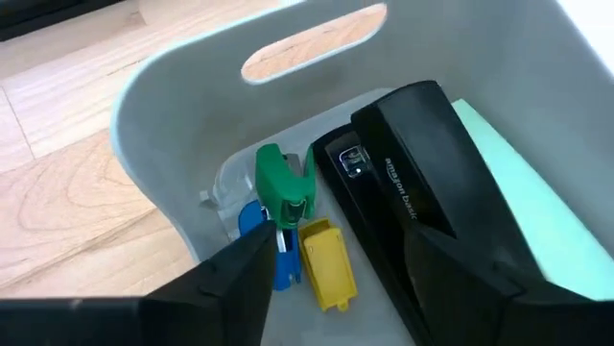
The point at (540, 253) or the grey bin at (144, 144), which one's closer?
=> Looks like the grey bin at (144, 144).
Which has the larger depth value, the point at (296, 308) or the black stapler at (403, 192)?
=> It's the point at (296, 308).
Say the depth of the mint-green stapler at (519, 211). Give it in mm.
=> It's about 112mm away.
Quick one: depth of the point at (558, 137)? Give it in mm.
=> Roughly 113mm from the viewpoint.
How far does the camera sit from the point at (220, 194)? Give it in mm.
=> That's 145mm.
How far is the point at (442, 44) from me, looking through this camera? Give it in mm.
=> Estimated at 130mm.
